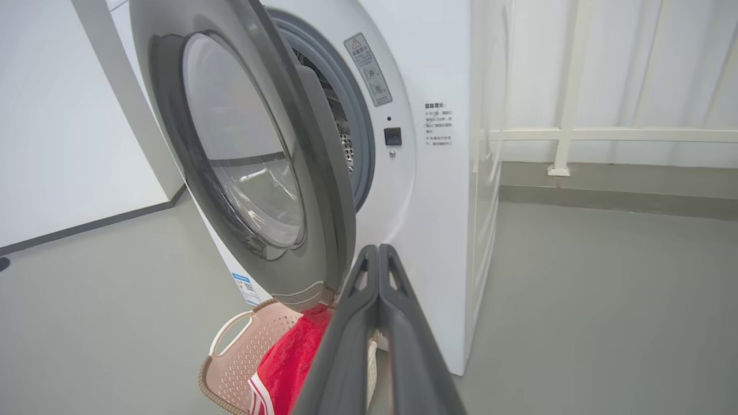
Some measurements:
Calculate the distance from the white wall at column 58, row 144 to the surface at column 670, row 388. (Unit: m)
My estimate is 2.089 metres.
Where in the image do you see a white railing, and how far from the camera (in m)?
column 576, row 136, 0.902 metres
